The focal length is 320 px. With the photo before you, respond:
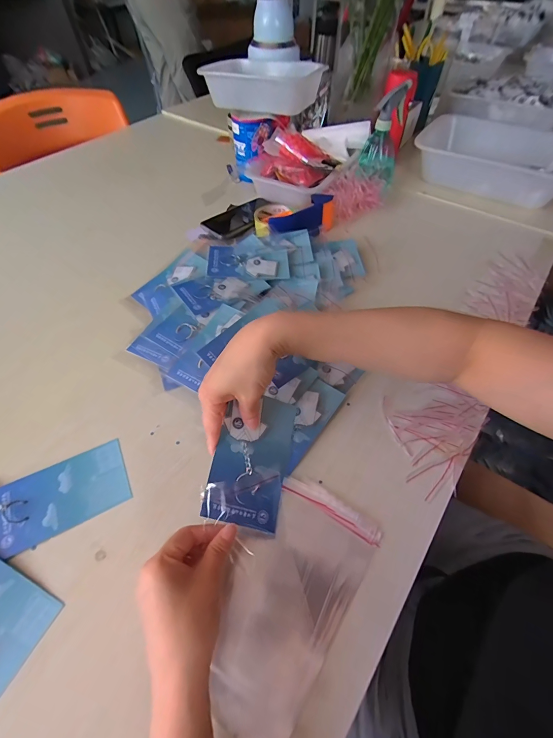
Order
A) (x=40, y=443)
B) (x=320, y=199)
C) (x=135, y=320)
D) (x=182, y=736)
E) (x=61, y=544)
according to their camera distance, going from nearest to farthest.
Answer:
(x=182, y=736)
(x=61, y=544)
(x=40, y=443)
(x=135, y=320)
(x=320, y=199)

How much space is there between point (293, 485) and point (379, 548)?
0.350ft

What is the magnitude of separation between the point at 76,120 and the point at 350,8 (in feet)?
2.820

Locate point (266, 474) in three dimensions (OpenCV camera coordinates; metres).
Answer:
(-0.011, 0.110, 0.329)

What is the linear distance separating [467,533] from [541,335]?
1.130 feet

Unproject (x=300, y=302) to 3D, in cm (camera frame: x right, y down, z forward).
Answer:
(3.6, -10.1, 47.8)

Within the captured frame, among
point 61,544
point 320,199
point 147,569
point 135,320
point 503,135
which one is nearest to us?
point 147,569

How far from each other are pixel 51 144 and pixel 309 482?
4.257ft

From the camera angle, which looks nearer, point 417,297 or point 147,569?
point 147,569

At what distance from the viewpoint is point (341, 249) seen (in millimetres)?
564

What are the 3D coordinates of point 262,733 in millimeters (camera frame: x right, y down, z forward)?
(-11, 286, 249)

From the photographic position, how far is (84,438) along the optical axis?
0.397m

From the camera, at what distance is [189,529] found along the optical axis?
0.286 meters

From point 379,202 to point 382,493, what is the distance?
23.41 inches

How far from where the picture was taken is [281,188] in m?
0.653

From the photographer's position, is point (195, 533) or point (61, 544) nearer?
point (195, 533)

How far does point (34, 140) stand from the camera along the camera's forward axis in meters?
0.968

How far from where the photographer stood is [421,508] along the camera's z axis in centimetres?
34.6

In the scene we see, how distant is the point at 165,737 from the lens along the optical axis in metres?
0.201

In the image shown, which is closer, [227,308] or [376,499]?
[376,499]

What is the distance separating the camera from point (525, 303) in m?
0.523

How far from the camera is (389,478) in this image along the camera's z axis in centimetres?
36.8

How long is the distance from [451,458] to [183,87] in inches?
87.14
